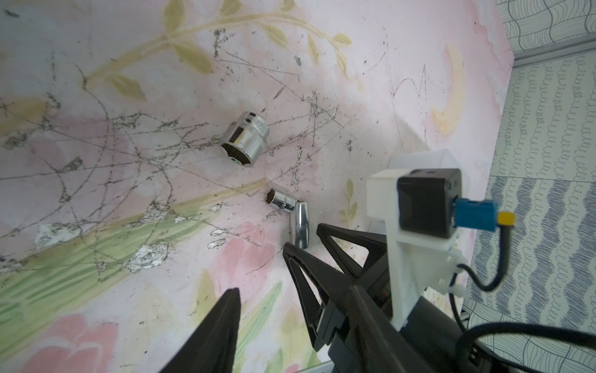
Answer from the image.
Looking at this photo, what's the depth of the spot at (137,18)? Report lengths in mm. Answer in a sentence. Answer: The range from the camera to the spot at (137,18) is 138 millimetres.
From the viewpoint of this shot, is the spot at (236,62) under 340 millimetres away? Write 1 for yes and 0 for no. Answer: 1
Relative to the spot at (461,142), how far back does the spot at (525,21) sit? Report lengths in mm. Answer in a sentence. Answer: The camera's distance to the spot at (525,21) is greater than its distance to the spot at (461,142) by 75 millimetres.
